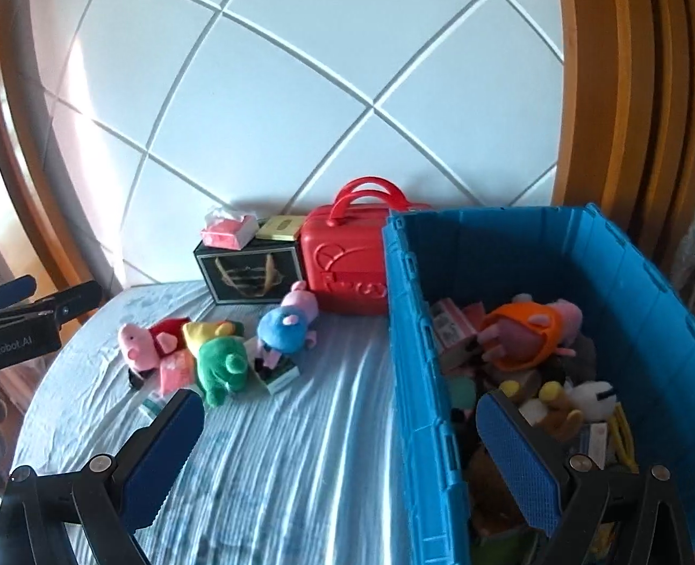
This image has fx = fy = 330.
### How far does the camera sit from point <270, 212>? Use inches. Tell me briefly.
Looks like 33.0in.

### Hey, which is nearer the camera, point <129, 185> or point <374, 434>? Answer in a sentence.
Pretty sure it's point <374, 434>.

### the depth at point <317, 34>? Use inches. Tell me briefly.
Somewhere near 21.9in.

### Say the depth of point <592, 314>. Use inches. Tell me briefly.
19.3in or so.

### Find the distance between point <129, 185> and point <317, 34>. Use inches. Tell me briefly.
Around 26.1in, point to point.

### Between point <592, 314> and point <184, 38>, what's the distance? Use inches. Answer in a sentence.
My estimate is 41.1in.

